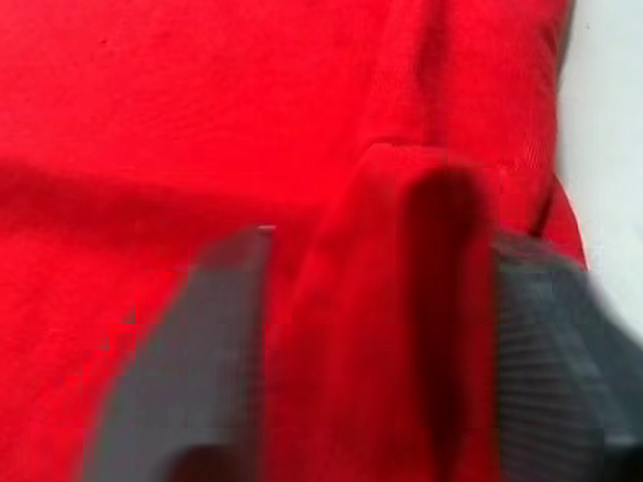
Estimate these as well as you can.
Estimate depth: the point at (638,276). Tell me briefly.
12.7 centimetres from the camera.
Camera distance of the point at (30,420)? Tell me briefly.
It's roughly 12.3 centimetres from the lens.
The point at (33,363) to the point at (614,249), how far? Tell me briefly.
Around 12.0 centimetres.
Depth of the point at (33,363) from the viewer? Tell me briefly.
The camera is 13.1 centimetres from the point at (33,363).
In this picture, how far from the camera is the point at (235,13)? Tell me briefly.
About 19.4 centimetres from the camera.
